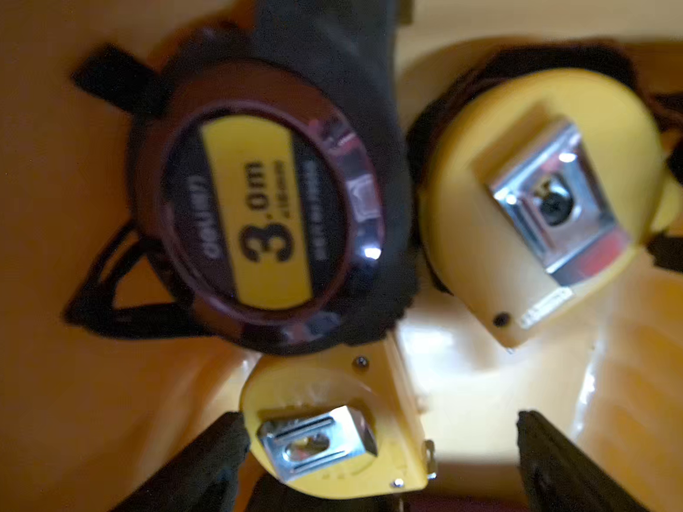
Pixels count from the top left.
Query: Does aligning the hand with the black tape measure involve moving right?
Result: No
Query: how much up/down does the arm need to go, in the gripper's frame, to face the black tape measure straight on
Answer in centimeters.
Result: up 7.5
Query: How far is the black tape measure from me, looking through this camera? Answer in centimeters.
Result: 5.6
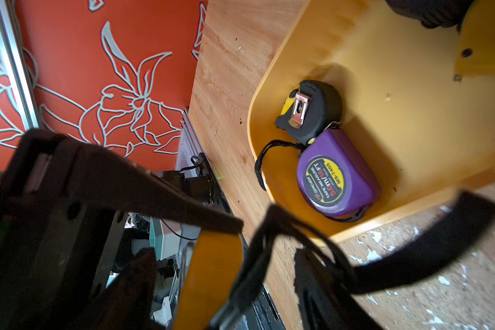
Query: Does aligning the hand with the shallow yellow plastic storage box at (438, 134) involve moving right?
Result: Yes
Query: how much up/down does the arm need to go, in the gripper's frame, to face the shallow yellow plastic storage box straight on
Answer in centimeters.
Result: up 2.6
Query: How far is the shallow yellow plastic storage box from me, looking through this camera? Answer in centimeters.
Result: 15.3
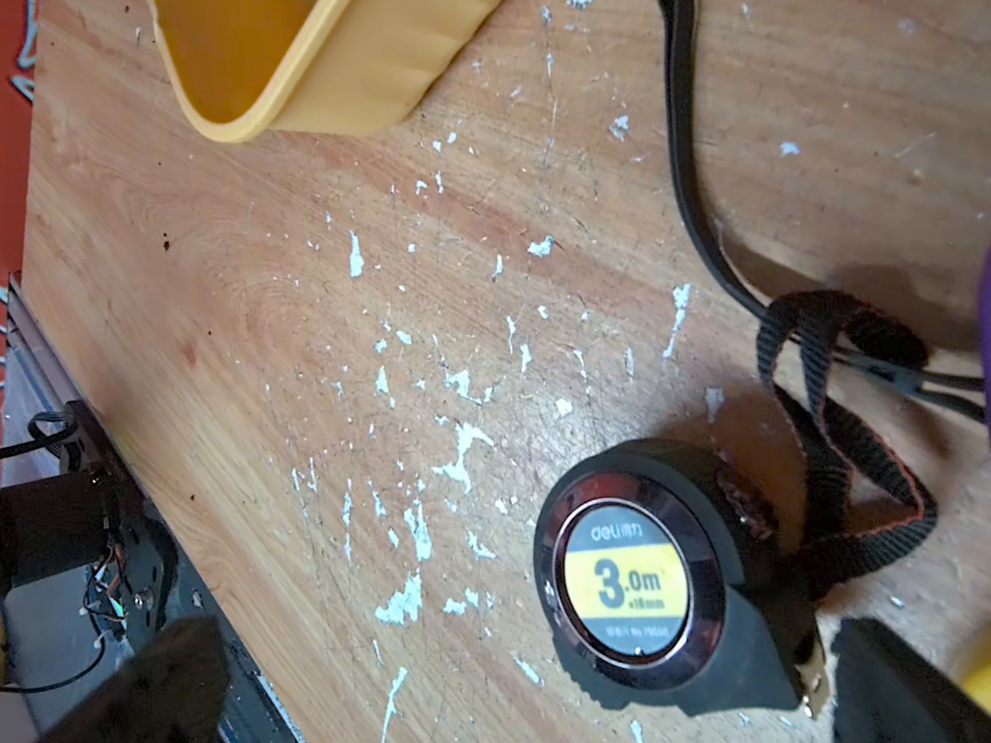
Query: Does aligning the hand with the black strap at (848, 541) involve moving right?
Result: Yes
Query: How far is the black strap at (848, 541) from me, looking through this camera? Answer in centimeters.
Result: 14.6
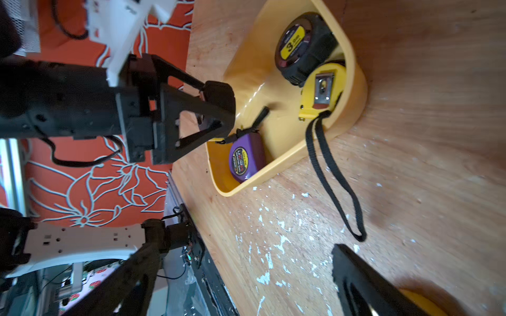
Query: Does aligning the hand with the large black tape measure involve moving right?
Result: Yes
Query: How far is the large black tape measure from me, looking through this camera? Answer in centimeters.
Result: 18.9
